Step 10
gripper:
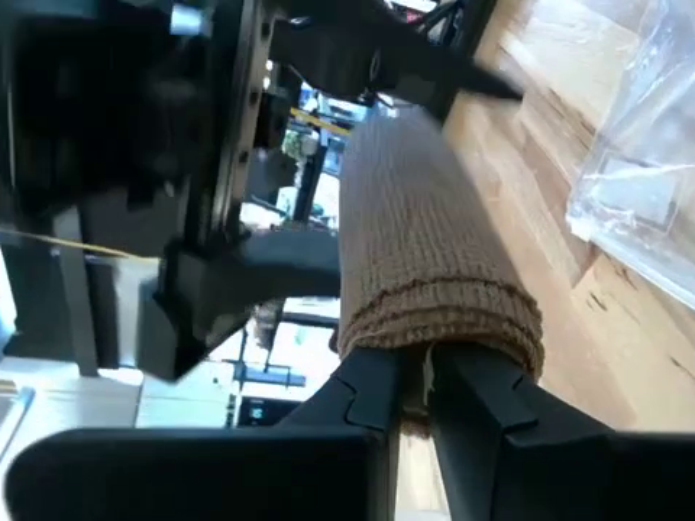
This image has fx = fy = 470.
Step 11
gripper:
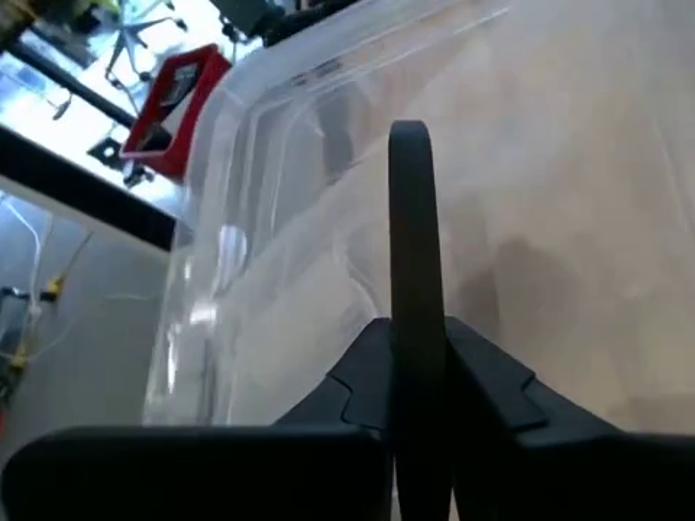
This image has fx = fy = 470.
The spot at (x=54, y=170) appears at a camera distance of 53.2 inches.
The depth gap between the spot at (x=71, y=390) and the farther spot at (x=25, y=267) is 32.6 inches.
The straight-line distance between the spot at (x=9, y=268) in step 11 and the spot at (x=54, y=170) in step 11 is 86.6 inches.
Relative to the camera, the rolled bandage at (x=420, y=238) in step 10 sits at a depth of 4.1 inches.
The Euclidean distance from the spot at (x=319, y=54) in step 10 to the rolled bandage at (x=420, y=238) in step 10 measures 16.4 inches.
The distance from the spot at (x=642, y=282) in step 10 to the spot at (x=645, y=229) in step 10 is 1.1 inches.
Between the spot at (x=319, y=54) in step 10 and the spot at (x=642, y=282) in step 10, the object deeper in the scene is the spot at (x=319, y=54) in step 10.
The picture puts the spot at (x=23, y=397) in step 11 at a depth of 90.6 inches.
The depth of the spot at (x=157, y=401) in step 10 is 181.4 inches.
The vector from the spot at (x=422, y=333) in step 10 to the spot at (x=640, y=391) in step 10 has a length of 7.3 inches.
